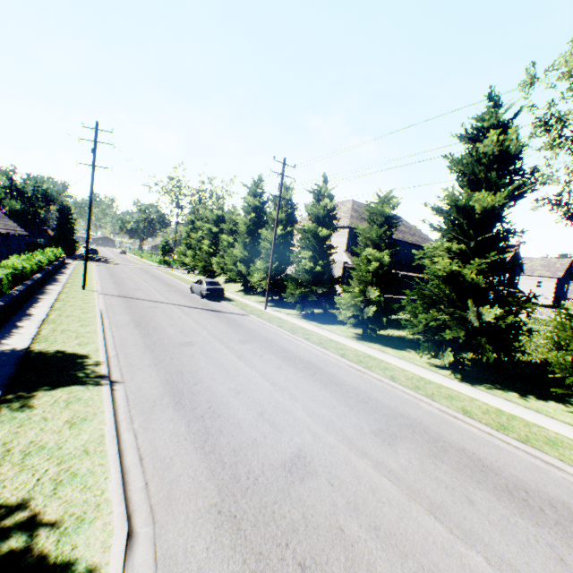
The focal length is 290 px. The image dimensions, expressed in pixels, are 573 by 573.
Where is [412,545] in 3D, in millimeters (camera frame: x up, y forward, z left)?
(-3856, 4262, -1871)

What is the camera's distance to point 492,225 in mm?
12320

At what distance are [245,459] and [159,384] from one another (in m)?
3.94

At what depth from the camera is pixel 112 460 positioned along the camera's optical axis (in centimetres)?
503

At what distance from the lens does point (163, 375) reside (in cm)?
890

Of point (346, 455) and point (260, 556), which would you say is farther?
point (346, 455)

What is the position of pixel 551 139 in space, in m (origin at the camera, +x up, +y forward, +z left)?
(11.82, 23.00, -21.31)

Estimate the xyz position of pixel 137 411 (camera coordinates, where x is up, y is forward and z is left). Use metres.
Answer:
(-2.97, 6.82, 3.55)

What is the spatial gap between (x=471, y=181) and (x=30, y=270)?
1072 inches

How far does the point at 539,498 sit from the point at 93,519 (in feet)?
25.9

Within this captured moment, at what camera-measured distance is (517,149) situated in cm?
1173

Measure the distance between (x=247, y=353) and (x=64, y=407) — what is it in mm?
6562

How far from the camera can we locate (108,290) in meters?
22.9

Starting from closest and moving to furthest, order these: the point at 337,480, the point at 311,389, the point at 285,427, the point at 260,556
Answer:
the point at 260,556 → the point at 337,480 → the point at 285,427 → the point at 311,389

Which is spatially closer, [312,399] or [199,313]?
[312,399]

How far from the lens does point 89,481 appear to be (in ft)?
14.9

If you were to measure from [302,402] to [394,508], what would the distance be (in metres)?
3.71

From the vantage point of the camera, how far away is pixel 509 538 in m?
4.62

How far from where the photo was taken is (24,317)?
1261 cm

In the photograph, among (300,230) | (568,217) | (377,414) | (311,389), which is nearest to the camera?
(377,414)

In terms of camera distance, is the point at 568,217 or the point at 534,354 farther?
the point at 568,217

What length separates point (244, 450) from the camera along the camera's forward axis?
5910 millimetres

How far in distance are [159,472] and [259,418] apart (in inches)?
103
